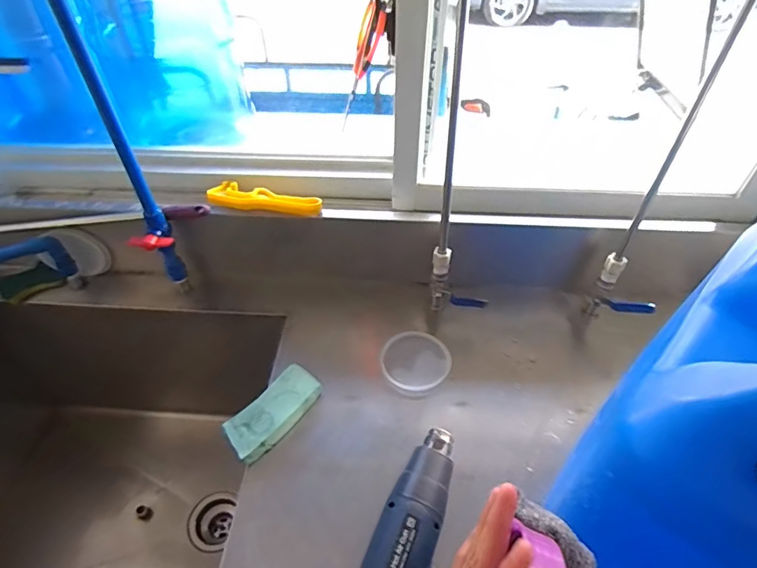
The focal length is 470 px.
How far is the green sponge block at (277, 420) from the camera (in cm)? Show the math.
Edge pixels: (233, 448), (314, 377)
Actual size ≈ 15.8 cm
Apparent size = sqrt((314 - 233)^2 + (448 - 377)^2) = 108 px
Depth = focal length * actual size / apparent size = 470 * 15.8 / 108 = 68.8 cm
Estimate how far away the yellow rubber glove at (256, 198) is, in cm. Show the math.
Edge pixels: (207, 190), (321, 212)
Actual size ≈ 19.6 cm
Apparent size = sqrt((321 - 207)^2 + (212 - 190)^2) = 116 px
Depth = focal length * actual size / apparent size = 470 * 19.6 / 116 = 79.4 cm
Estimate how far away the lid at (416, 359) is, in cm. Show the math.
Edge pixels: (379, 363), (452, 363)
Actual size ≈ 11.5 cm
Apparent size = 452 - 379 = 73 px
Depth = focal length * actual size / apparent size = 470 * 11.5 / 73 = 74.0 cm
